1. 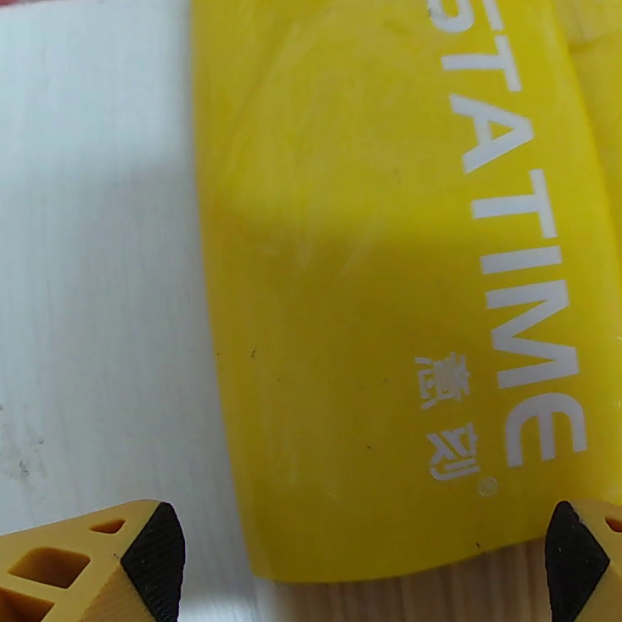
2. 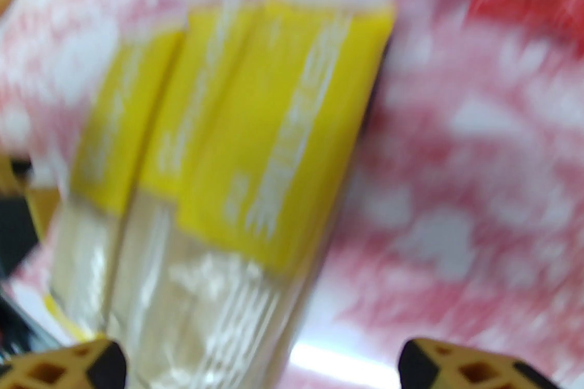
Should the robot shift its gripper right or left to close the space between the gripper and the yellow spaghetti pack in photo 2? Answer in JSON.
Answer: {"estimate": "left"}
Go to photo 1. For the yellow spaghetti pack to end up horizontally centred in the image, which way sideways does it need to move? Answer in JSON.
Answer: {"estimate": "left"}
